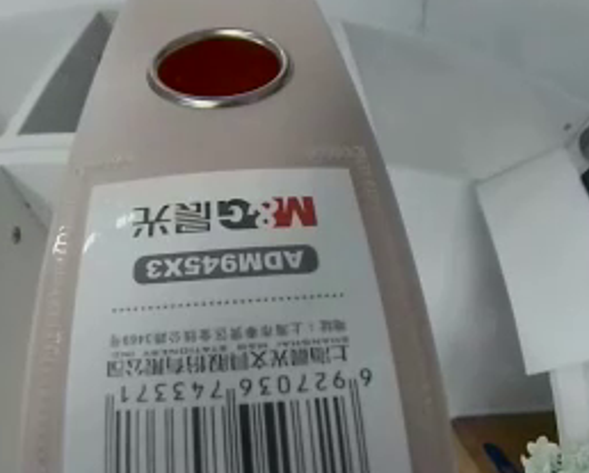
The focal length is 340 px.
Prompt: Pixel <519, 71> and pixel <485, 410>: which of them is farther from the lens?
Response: pixel <485, 410>

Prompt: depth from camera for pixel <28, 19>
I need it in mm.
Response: 362

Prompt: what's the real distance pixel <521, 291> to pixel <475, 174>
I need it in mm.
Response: 257

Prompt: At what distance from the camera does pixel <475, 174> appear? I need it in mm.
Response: 709

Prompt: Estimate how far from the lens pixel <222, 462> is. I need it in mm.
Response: 53

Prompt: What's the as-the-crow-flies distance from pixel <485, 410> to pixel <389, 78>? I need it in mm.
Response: 1164

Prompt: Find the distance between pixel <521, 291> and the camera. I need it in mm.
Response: 587

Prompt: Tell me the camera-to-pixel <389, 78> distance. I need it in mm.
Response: 524

